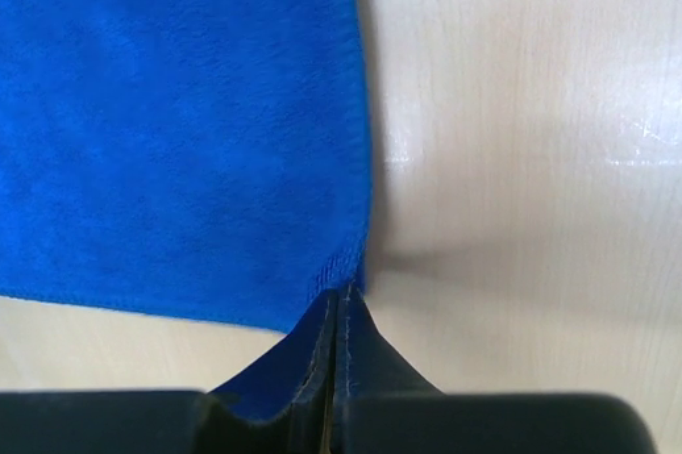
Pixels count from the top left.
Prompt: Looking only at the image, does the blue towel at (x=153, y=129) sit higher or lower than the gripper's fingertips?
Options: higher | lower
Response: higher

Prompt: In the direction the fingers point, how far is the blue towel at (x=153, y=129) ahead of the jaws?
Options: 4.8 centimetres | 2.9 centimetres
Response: 4.8 centimetres

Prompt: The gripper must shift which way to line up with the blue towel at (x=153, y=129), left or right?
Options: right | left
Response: left

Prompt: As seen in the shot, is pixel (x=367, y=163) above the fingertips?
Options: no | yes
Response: yes

